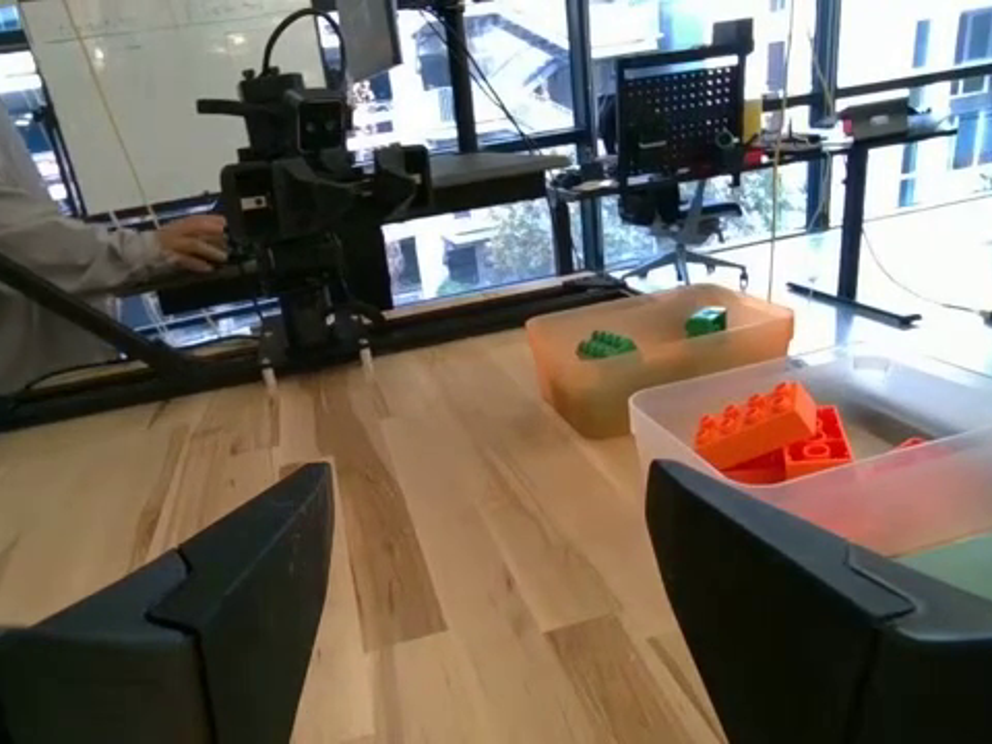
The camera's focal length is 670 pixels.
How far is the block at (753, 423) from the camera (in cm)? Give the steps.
Real size ≈ 3.0 cm
Opposite edges: (746, 404), (766, 454)
Size in pixels = √((766 - 746)² + (454 - 404)²) = 54 px
Distance from the camera = focal length × real size / size in pixels = 670 × 3.0 / 54 = 37.2 cm
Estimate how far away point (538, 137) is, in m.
3.678
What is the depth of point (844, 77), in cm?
417.9
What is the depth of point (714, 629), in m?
0.085
